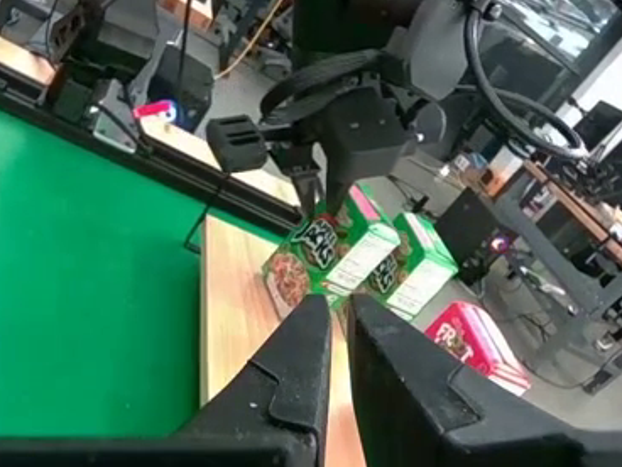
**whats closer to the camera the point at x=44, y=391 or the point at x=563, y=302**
The point at x=44, y=391.

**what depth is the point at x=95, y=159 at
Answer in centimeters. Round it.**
61 centimetres.

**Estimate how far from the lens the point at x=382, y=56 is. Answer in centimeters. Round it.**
34 centimetres.

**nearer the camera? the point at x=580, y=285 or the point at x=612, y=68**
The point at x=580, y=285.

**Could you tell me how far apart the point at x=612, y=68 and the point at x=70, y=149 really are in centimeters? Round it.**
513 centimetres.

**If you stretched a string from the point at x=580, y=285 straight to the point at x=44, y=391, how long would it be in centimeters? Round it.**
335 centimetres.

